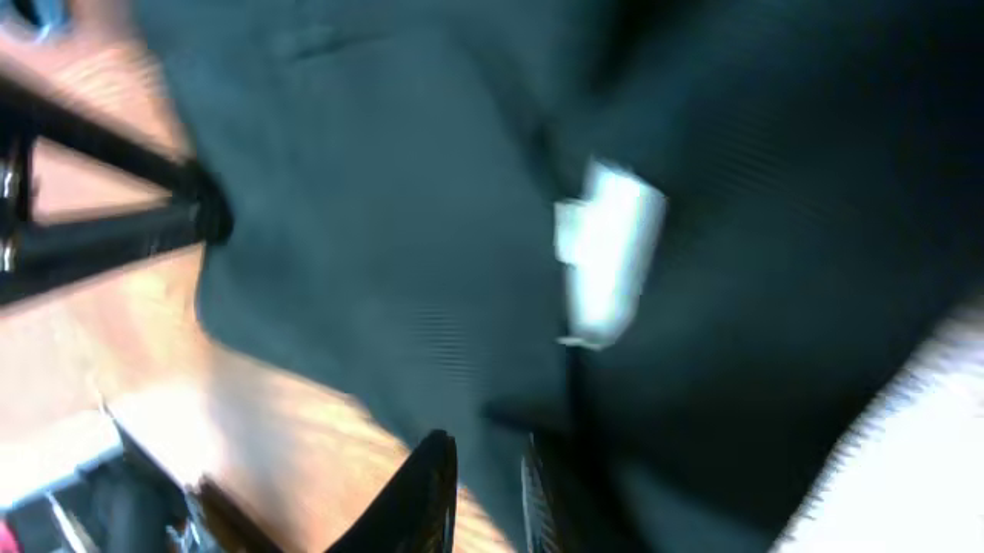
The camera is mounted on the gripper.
Q1. Which way, and how far, should the hand shift sideways to be centered on the white tag near (608, 254)? Round it. Write numbers in words.
A1. Right three centimetres.

Q2. How deep is the white tag near (608, 254) relative to the fingertips, in the gripper's pointing direction? Round it. Write numbers in words.
A2. Four centimetres.

Q3. wrist camera vertical offset from the gripper's centerline to the white tag near (608, 254)
Round it. Write numbers in words.
A3. Up three centimetres.

